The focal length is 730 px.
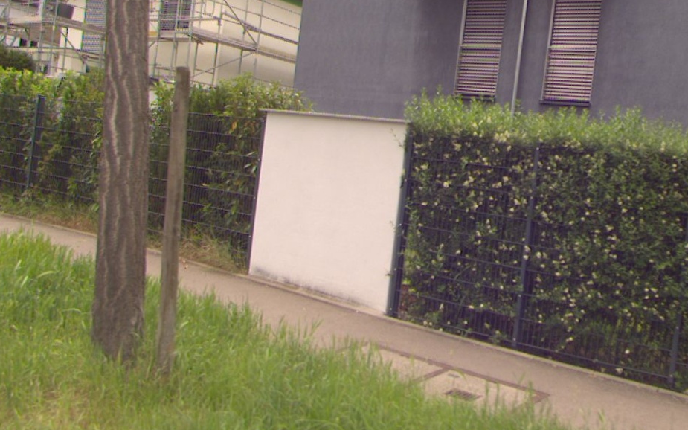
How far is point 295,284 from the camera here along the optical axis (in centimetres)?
771

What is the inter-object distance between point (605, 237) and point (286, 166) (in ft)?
11.6

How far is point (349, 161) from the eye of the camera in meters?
7.30

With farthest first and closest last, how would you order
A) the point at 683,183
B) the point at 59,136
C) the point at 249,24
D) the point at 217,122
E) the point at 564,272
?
the point at 249,24, the point at 59,136, the point at 217,122, the point at 564,272, the point at 683,183

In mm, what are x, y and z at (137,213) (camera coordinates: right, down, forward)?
(-993, -10, 3898)

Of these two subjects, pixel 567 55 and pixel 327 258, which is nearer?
pixel 327 258

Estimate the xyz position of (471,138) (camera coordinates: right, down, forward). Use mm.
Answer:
(1132, -649, 6424)

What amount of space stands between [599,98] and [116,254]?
11.2m

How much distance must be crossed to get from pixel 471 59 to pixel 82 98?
25.7 ft

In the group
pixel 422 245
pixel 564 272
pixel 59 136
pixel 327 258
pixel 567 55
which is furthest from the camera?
pixel 567 55

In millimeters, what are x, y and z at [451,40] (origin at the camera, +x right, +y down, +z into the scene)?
(2287, -3601, 15494)

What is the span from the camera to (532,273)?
6000 mm

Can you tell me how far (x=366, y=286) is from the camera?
7.11 meters

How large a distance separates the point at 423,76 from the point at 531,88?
2.73 m

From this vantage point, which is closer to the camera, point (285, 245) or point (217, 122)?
point (285, 245)

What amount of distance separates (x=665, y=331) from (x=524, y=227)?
142 centimetres

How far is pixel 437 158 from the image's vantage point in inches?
261

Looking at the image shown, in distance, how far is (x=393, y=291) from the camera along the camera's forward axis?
6.90m

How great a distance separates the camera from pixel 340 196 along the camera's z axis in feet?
24.2

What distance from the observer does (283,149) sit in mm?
7906

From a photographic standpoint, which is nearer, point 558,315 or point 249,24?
point 558,315

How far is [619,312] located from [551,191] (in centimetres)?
110

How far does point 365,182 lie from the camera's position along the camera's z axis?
281 inches
